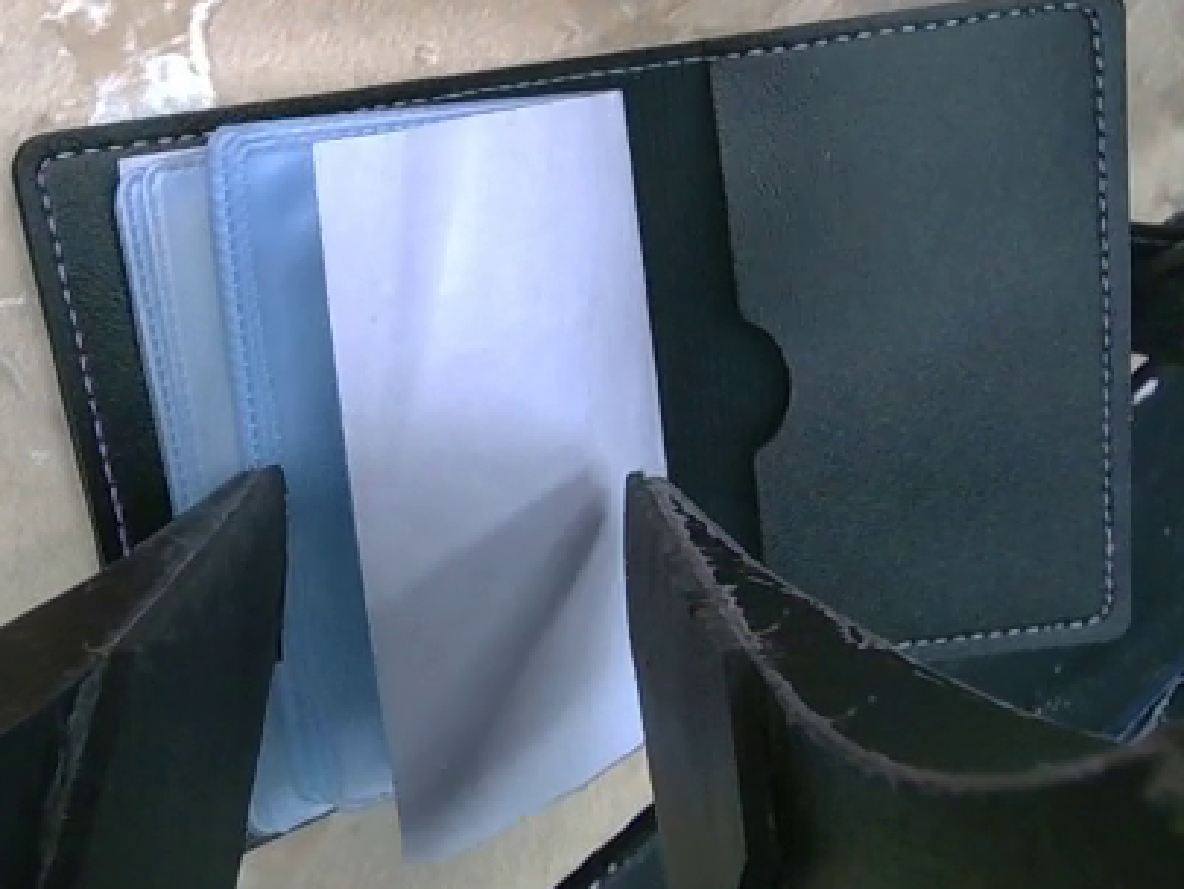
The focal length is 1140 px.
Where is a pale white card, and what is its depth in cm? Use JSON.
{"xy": [483, 255], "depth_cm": 14.5}
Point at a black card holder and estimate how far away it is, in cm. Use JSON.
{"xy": [887, 206], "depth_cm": 16.6}
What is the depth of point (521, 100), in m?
0.155
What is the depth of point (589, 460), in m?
0.158
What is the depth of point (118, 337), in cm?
14.6
